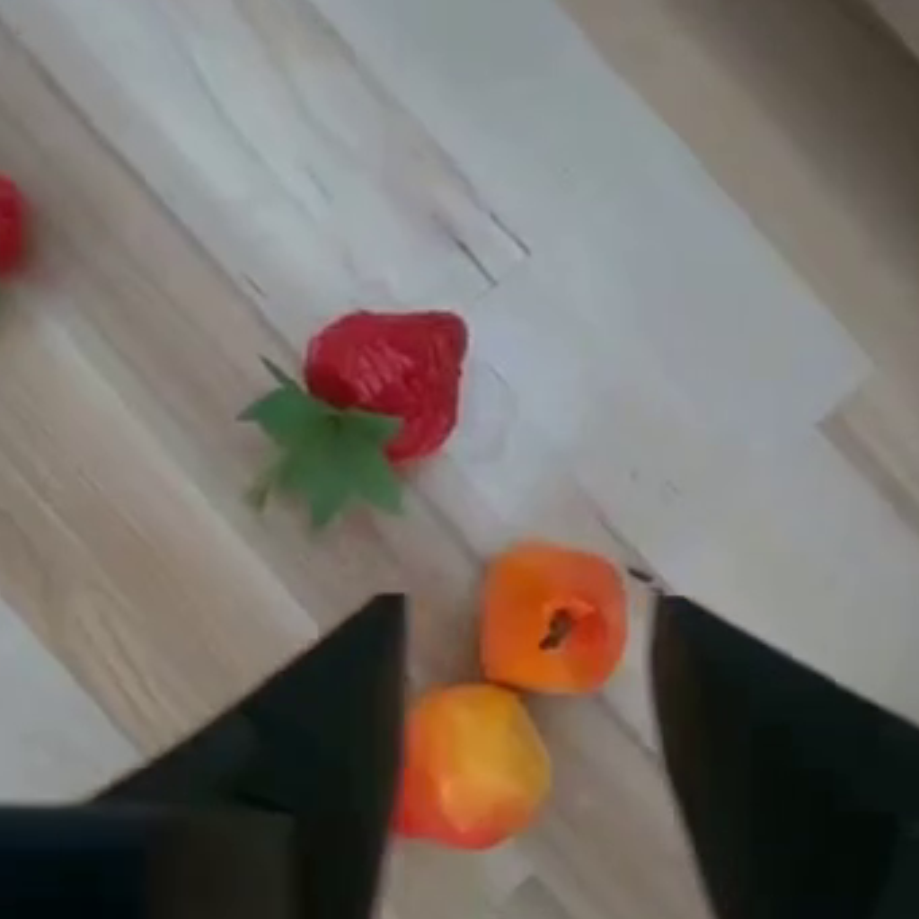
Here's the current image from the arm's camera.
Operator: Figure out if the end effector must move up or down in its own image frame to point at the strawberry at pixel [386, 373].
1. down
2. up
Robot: 2
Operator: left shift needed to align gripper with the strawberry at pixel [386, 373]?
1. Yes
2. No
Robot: 1
